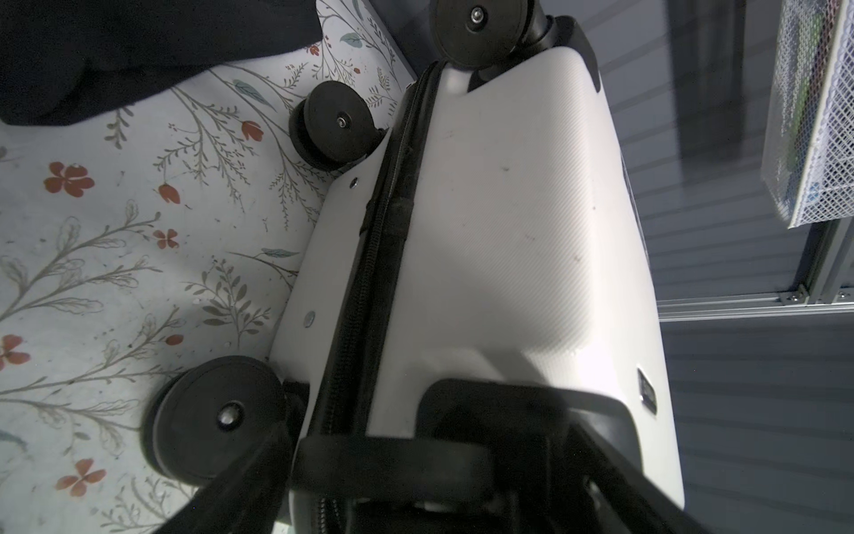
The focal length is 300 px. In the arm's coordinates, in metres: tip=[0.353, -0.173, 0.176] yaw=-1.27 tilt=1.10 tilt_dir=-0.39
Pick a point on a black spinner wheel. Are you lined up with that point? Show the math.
Black spinner wheel: at (215, 410)
Spot straight below the gripper: (337, 424)
Gap right in the image ~ -0.019 m
Gap up in the image ~ 0.002 m
Image right, in the arm's axes = (cos(yaw), sin(yaw)) = (cos(-1.27), sin(-1.27)) = (0.296, -0.955)
Image up, in the arm's axes = (-sin(yaw), cos(yaw)) = (0.955, 0.296)
Move = gap right * image right + gap up * image up = -0.019 * (0.296, -0.955) + 0.002 * (0.955, 0.296) = (-0.004, 0.019) m
New position = tip + move = (0.353, -0.173) + (-0.004, 0.019) = (0.349, -0.154) m
Distance to move = sqrt((-0.004)**2 + 0.019**2) = 0.019 m
Lined up (within 0.02 m)? 0.019 < 0.02, so yes
